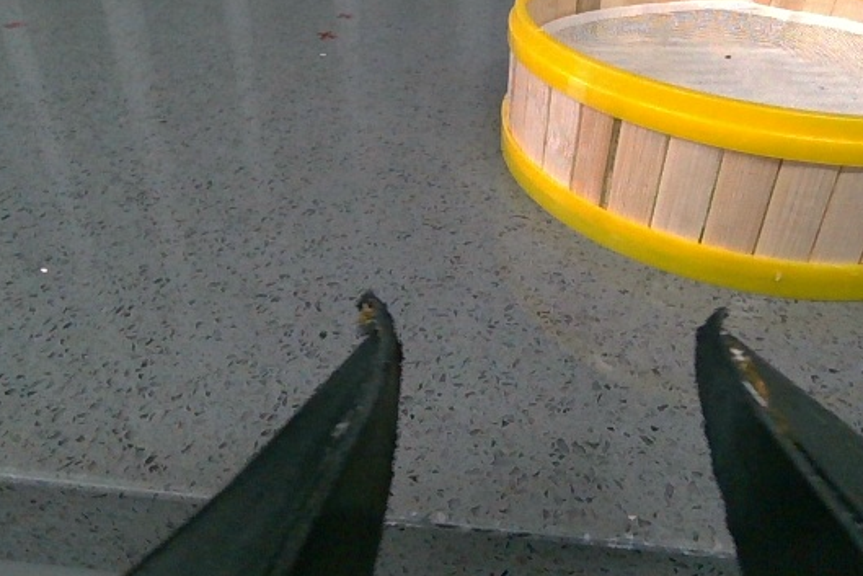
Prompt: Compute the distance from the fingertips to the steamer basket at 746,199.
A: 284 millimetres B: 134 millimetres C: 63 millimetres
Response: B

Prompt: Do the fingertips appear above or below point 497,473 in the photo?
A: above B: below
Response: A

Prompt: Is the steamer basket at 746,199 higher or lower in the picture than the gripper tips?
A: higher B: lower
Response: A

